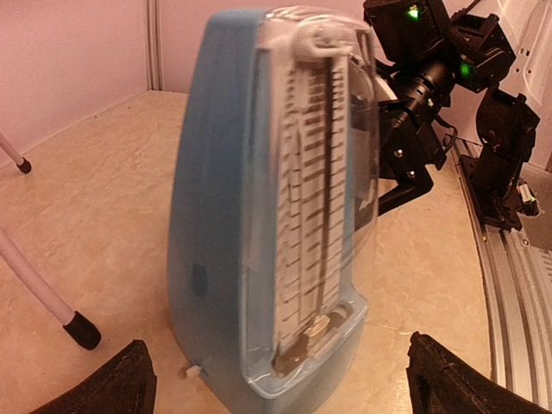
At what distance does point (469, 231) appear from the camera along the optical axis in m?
0.314

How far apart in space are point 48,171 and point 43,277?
22.3cm

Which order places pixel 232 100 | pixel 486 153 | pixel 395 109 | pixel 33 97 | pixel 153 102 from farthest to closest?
pixel 153 102 > pixel 33 97 > pixel 486 153 > pixel 395 109 > pixel 232 100

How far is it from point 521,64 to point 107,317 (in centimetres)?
51.8

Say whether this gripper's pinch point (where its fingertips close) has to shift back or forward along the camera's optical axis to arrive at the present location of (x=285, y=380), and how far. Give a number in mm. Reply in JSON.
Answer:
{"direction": "forward", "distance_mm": 23}

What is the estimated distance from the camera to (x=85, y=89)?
0.538m

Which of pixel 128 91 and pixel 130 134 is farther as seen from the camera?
pixel 128 91

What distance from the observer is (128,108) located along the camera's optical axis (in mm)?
575

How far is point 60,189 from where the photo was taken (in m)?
0.330

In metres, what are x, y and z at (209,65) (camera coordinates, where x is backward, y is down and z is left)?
(-0.081, -0.041, 0.020)

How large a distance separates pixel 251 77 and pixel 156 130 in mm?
462

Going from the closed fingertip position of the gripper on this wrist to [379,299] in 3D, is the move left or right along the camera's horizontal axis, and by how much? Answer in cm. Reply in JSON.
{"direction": "right", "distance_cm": 8.3}

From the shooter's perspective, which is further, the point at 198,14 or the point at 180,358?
the point at 198,14

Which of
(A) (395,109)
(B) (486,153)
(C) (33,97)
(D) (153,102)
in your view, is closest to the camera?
(A) (395,109)

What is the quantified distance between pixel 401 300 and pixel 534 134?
0.989ft

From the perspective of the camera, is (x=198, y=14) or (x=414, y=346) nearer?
(x=414, y=346)

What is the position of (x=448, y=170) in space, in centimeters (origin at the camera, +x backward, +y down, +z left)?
(-43.6, -6.0, -27.5)

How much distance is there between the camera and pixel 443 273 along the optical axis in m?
0.261

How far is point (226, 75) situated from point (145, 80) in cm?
77.6

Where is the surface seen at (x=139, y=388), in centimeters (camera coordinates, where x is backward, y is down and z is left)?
(-8.2, 6.0, 4.6)

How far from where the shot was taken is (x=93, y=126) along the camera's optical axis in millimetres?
496

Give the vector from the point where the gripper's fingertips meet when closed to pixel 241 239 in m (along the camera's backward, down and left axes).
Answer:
(0.003, -0.041, 0.012)

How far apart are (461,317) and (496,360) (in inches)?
2.00

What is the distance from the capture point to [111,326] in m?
0.196

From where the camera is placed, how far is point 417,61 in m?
0.231

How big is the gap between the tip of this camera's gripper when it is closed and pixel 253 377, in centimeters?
2.9

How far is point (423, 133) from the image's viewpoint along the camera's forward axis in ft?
0.647
